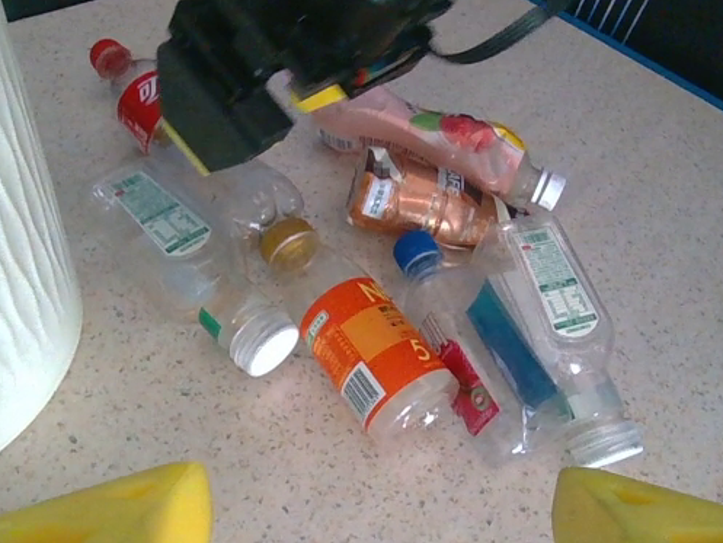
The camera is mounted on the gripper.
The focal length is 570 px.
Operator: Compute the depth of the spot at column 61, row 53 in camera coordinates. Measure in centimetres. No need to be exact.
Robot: Around 52 centimetres.
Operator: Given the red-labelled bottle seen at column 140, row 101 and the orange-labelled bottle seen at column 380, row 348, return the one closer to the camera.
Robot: Pretty sure it's the orange-labelled bottle.
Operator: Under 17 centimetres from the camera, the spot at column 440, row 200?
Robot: No
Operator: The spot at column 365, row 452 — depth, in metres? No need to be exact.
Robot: Approximately 0.33 metres.
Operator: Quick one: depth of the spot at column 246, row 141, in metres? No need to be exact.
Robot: The camera is 0.25 metres from the spot at column 246, row 141.
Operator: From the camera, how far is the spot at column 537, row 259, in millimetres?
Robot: It's 361 millimetres away.
